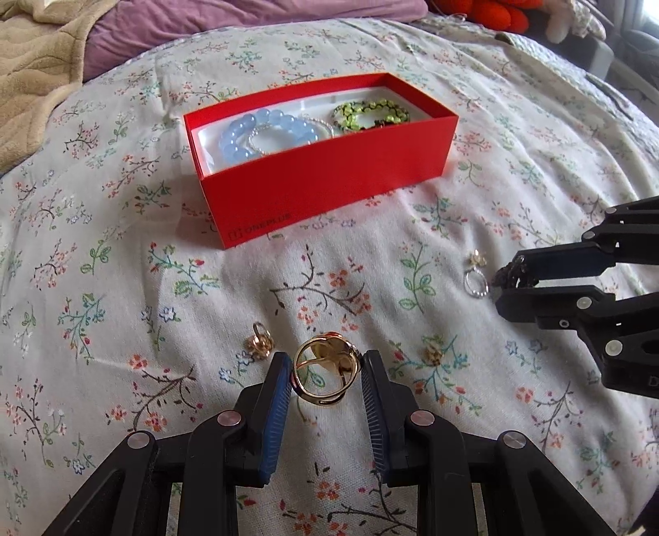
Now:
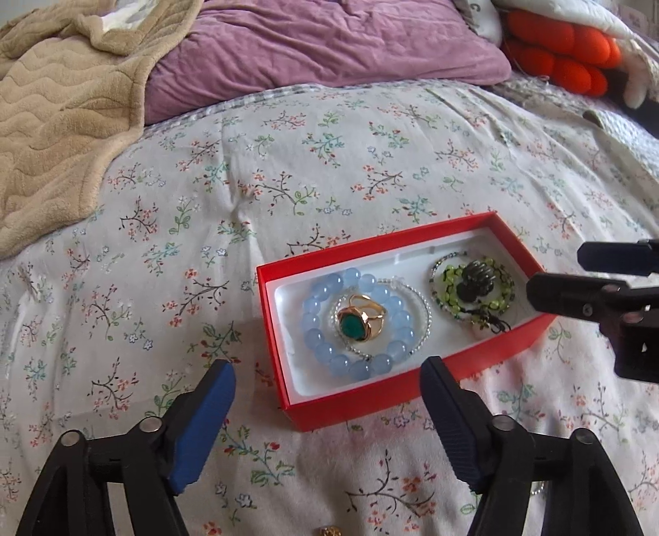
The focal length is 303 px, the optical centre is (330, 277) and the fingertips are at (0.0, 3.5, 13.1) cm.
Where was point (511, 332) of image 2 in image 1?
[408, 128]
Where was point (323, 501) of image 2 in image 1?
[249, 307]
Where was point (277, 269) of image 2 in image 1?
[201, 116]
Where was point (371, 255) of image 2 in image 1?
[280, 103]
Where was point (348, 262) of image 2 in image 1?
[260, 108]
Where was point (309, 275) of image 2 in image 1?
[227, 120]
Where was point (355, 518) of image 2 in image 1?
[284, 315]
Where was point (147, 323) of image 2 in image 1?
[88, 203]
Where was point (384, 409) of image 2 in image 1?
[302, 220]
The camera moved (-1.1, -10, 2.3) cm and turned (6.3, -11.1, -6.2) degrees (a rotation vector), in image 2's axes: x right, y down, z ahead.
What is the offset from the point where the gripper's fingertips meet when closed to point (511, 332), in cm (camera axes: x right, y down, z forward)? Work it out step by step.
Match in image 1: (408, 128)
Lens distortion: too large to triangulate
Depth by eye ≈ 14.2 cm
Right of the camera ≈ 9.9 cm
Down from the camera ≈ 3.0 cm
Offset = (right, down, depth) - fingertips = (9.9, 3.0, 14.2) - (0.0, 3.5, 13.1) = (9.9, -0.5, 1.1) cm
Would closing now pinch that exact spot? no
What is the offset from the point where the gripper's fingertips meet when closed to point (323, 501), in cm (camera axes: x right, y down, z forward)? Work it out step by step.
Match in image 1: (249, 307)
Lens distortion: too large to triangulate
Depth by eye ≈ 14.1 cm
Right of the camera ≈ -0.4 cm
Down from the camera ≈ 13.0 cm
Offset = (right, down, depth) - fingertips = (-0.4, 13.0, 14.1) - (0.0, 3.5, 13.1) = (-0.4, 9.5, 1.0) cm
Would closing now pinch that exact spot? no
